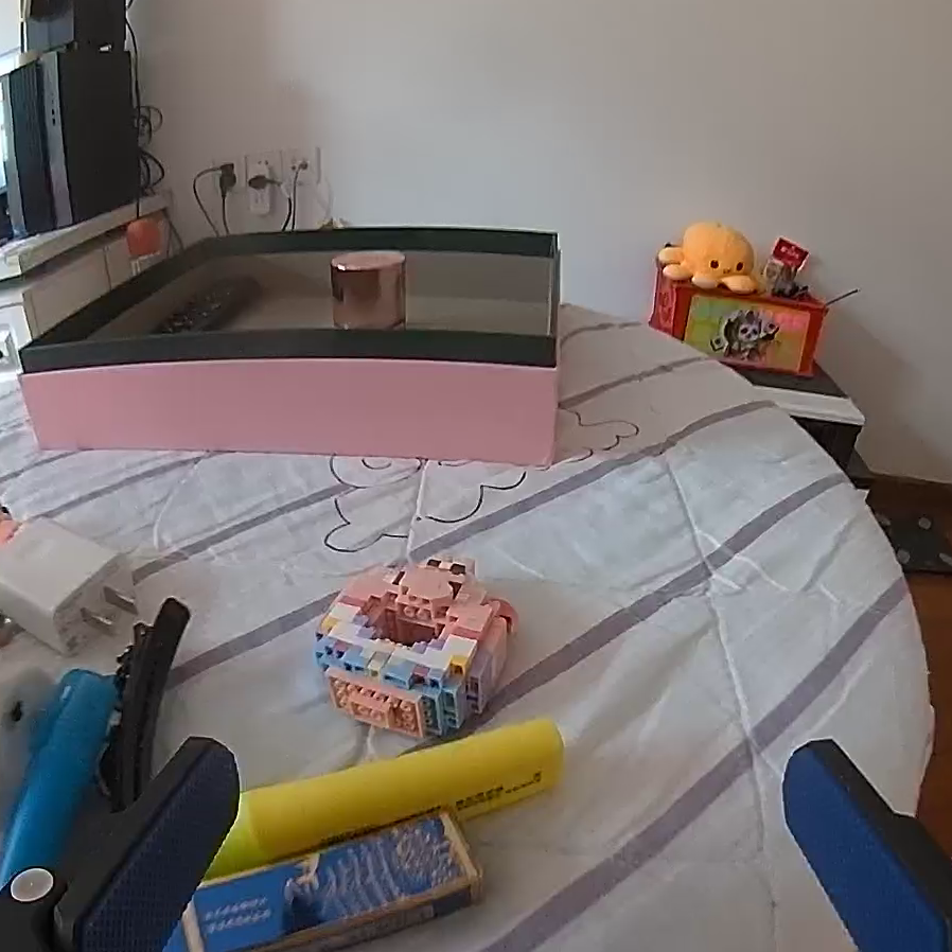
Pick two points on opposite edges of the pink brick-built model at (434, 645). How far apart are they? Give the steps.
Physical span ~ 5.2 cm
Edge pixels: (323, 618), (503, 663)
Apparent span = sqrt((503 - 323)**2 + (663 - 618)**2) = 186 px
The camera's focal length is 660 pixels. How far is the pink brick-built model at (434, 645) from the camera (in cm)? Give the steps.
Distance = focal length * physical span / apparent span = 660 * 5.2 / 186 = 18.5 cm
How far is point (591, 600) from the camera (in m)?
0.215
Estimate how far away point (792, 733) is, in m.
0.173
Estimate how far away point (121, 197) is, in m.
1.048
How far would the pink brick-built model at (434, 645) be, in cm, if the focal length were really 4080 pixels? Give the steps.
Distance = focal length * physical span / apparent span = 4080 * 5.2 / 186 = 114.1 cm
